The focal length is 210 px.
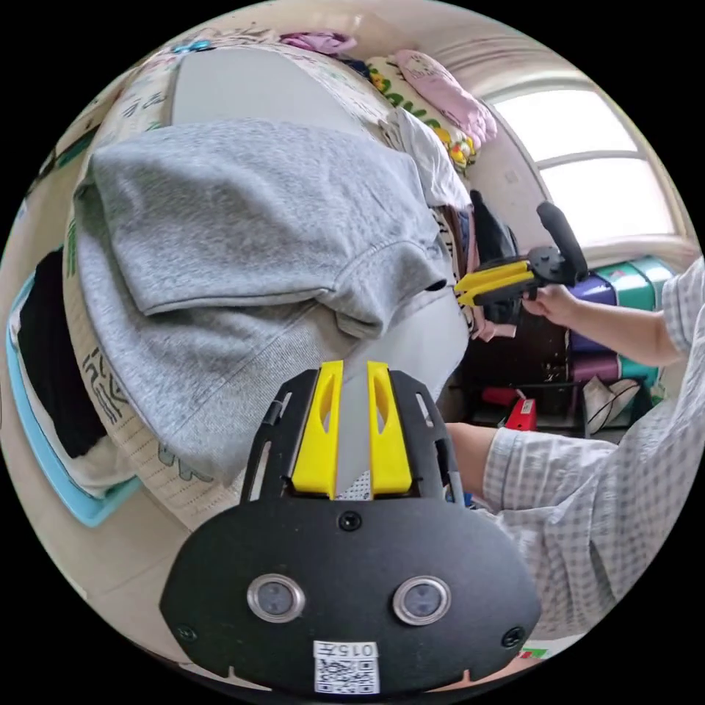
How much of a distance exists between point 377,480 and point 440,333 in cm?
32.6

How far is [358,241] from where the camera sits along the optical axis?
19.8 cm

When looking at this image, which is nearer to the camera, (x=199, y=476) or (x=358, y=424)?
(x=199, y=476)

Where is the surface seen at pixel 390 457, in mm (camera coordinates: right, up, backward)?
(13, -35, -69)

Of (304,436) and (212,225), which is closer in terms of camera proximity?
(304,436)

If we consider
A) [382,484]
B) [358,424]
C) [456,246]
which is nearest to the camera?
[382,484]

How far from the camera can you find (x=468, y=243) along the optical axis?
411 millimetres

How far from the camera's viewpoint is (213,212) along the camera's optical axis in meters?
0.118

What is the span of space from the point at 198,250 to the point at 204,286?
3.6 centimetres

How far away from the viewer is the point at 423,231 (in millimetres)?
296

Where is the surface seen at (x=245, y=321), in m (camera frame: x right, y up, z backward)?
(-0.084, 0.029, -0.145)

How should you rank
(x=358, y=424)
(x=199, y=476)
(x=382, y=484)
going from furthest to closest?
(x=358, y=424) → (x=199, y=476) → (x=382, y=484)

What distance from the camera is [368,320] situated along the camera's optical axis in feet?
0.616

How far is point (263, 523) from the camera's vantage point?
1.68 inches

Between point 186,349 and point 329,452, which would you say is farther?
point 186,349

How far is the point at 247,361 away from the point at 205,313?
0.051m

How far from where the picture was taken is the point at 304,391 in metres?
0.096

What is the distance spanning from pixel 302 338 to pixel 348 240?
0.111 meters

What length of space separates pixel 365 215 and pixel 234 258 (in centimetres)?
15.6

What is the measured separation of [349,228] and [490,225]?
417 mm

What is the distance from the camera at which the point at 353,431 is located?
219mm

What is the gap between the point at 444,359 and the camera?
1.145 feet

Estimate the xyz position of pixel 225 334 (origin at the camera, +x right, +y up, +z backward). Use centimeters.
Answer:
(-9.8, 1.9, -13.7)
